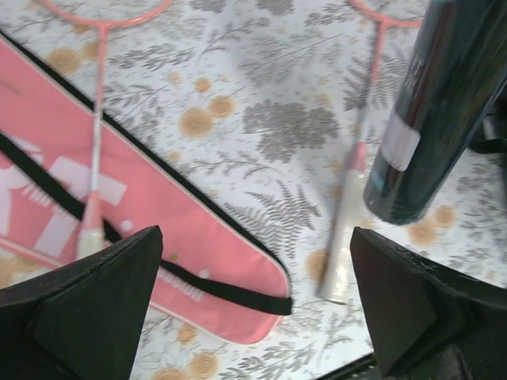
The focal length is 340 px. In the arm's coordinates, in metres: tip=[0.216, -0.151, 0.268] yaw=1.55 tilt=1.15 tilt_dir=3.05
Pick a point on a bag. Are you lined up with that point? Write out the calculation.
Bag: at (223, 289)
Going straight down, the gripper lands at: (223, 268)
Error right in the image ≈ -0.001 m
Error up in the image ≈ -0.023 m
Image right, in the arm's axes = (cos(yaw), sin(yaw)) = (cos(1.55), sin(1.55)) = (0.021, 1.000)
Image up, in the arm's axes = (-sin(yaw), cos(yaw)) = (-1.000, 0.021)
Move = error right · image right + error up · image up = -0.001 · (0.021, 1.000) + (-0.023) · (-1.000, 0.021) = (0.023, -0.001) m
New position = tip + move = (0.216, -0.151) + (0.023, -0.001) = (0.239, -0.152) m
Distance to move = √(0.023² + (-0.001)²) = 0.023 m
Lined up (within 0.02 m)? 0.023 ≥ 0.02, so no
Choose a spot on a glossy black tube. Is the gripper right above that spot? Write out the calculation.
Glossy black tube: at (477, 33)
Going straight down, the gripper lands at: (223, 268)
Error right in the image ≈ 0.133 m
Error up in the image ≈ 0.124 m
Image right, in the arm's axes = (cos(yaw), sin(yaw)) = (cos(1.55), sin(1.55)) = (0.021, 1.000)
Image up, in the arm's axes = (-sin(yaw), cos(yaw)) = (-1.000, 0.021)
Move = error right · image right + error up · image up = 0.133 · (0.021, 1.000) + 0.124 · (-1.000, 0.021) = (-0.121, 0.136) m
New position = tip + move = (0.216, -0.151) + (-0.121, 0.136) = (0.095, -0.015) m
Distance to move = √((-0.121)² + 0.136²) = 0.182 m
Lined up (within 0.02 m)? 0.182 ≥ 0.02, so no
